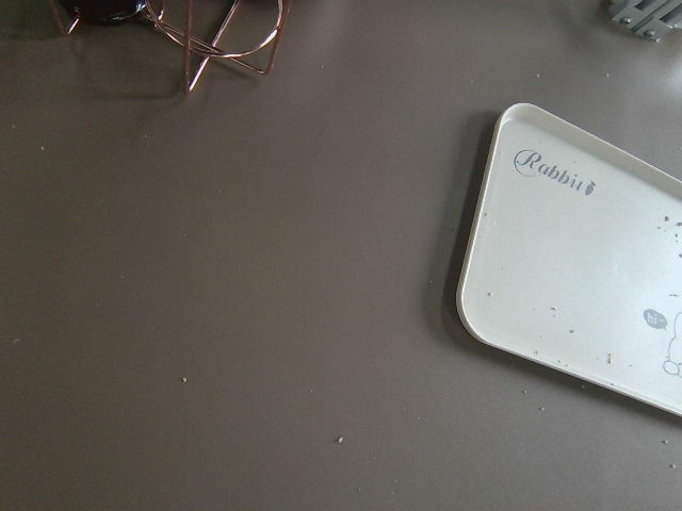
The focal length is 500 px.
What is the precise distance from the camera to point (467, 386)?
377mm

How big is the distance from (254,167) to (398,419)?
0.210m

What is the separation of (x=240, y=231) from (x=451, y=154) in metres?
0.190

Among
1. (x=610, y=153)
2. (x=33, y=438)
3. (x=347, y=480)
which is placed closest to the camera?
(x=33, y=438)

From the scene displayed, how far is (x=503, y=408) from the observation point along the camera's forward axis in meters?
0.383

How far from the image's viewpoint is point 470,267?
39.8cm

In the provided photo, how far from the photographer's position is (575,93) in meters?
0.478

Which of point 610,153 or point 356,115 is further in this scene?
point 610,153

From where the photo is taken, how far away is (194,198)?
1.127 feet

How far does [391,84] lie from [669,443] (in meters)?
0.390

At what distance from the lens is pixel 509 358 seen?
0.394 meters

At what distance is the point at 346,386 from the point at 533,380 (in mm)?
157

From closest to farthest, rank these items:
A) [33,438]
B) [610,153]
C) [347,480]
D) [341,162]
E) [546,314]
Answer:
[33,438]
[347,480]
[341,162]
[546,314]
[610,153]

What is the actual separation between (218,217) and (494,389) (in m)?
0.245

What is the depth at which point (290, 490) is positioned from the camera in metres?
0.323

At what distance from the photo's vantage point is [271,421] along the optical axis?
1.076 feet

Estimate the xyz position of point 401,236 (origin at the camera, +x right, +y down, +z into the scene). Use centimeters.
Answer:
(4.6, -1.7, 38.6)

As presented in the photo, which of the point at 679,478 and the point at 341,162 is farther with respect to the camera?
the point at 679,478

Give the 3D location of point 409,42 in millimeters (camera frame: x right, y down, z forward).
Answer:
(59, -188, 429)

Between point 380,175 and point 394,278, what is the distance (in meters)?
0.083

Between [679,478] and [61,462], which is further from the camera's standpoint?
[679,478]

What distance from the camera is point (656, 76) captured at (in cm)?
52.0

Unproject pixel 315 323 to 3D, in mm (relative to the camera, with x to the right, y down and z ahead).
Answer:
(-18, 46, 351)
